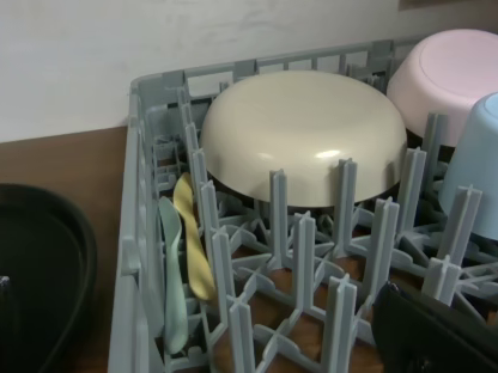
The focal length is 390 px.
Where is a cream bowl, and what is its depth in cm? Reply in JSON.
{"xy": [292, 121], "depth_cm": 33.8}
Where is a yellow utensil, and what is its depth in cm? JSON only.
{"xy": [200, 273], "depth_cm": 29.2}
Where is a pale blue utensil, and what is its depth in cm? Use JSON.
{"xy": [176, 317], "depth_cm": 26.1}
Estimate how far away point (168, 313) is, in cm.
26.5
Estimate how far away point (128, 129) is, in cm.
35.9
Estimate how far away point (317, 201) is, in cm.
31.0
